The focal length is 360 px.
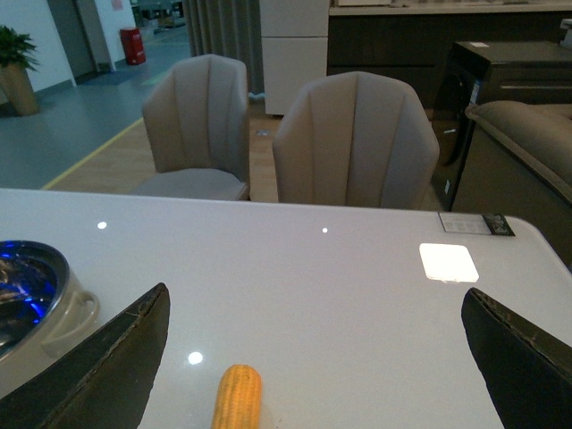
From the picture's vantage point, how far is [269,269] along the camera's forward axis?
64.1 centimetres

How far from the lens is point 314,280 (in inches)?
24.28

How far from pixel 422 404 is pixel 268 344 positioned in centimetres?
20.7

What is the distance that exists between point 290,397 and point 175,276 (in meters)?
0.304

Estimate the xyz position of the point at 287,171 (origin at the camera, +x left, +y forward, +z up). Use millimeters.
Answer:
(-3, 999, 133)

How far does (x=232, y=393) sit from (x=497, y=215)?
26.65 inches

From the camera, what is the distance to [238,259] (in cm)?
66.7

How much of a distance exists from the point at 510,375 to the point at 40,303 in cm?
56.5

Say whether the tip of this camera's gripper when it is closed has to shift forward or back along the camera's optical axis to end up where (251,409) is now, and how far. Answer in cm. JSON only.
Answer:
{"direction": "forward", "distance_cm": 26.6}

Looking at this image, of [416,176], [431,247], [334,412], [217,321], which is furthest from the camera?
[416,176]

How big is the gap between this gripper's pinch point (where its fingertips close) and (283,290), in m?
0.506

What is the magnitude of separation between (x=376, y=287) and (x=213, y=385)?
30.6cm

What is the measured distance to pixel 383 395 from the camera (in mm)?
433

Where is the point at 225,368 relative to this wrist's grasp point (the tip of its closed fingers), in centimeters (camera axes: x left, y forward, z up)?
(8.6, 35.9, -17.2)

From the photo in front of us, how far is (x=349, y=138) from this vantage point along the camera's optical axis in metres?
1.021

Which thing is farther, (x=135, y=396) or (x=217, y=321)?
(x=217, y=321)

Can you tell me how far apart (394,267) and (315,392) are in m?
0.291

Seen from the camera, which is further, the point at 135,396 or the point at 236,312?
the point at 236,312

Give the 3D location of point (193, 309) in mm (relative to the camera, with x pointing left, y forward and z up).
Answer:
(145, 557, -142)

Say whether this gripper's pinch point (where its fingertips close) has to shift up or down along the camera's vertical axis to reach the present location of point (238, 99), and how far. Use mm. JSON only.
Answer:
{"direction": "up", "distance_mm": 431}

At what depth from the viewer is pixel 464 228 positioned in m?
0.736

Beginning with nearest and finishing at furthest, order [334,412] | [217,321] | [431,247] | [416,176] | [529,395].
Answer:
[529,395]
[334,412]
[217,321]
[431,247]
[416,176]

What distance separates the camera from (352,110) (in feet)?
3.309

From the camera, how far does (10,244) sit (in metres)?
0.476

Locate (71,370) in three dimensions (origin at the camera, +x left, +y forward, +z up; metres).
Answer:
(0.041, 0.067, -0.029)

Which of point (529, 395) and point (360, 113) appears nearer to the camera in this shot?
point (529, 395)

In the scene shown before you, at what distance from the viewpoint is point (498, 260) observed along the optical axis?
65.6cm
